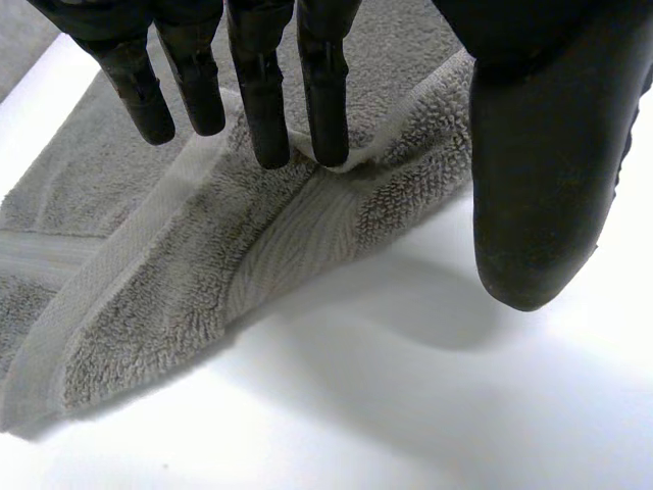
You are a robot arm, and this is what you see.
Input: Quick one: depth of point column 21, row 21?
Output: 59.2 cm
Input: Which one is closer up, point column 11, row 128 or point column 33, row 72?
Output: point column 11, row 128
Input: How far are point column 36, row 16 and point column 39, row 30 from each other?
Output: 1.8 cm
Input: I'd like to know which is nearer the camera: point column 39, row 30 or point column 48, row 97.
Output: point column 48, row 97
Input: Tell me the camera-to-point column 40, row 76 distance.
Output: 55.6 cm
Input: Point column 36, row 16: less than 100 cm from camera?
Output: yes
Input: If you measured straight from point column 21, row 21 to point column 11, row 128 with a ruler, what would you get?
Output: 22.0 cm
